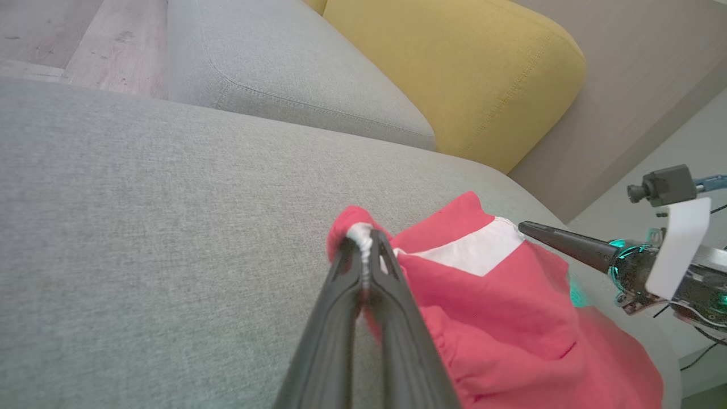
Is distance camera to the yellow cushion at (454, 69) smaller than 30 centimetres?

nope

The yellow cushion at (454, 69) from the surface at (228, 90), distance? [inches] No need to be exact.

23 inches

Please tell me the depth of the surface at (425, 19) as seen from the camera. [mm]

817 millimetres

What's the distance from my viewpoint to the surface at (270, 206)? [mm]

188 millimetres

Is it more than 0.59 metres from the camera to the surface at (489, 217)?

nope

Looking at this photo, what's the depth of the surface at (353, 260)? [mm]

88 millimetres

